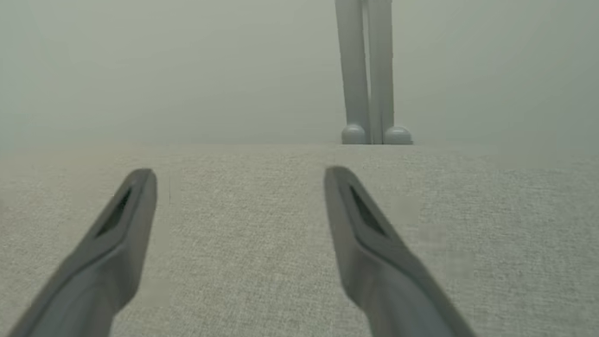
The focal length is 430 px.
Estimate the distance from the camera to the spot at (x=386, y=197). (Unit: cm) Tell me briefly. Depth: 33.9 centimetres.
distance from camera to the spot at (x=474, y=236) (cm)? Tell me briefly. Roughly 29.1 centimetres.
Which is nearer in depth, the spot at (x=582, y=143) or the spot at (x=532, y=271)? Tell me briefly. The spot at (x=532, y=271) is nearer.
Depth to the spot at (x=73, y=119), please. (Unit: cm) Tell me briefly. It's about 90.3 centimetres away.
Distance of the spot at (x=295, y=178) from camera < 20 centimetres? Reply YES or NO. NO
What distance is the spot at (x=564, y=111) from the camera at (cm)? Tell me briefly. Somewhere near 65.0 centimetres.
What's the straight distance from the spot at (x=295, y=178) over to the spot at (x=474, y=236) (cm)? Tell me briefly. Around 14.6 centimetres.
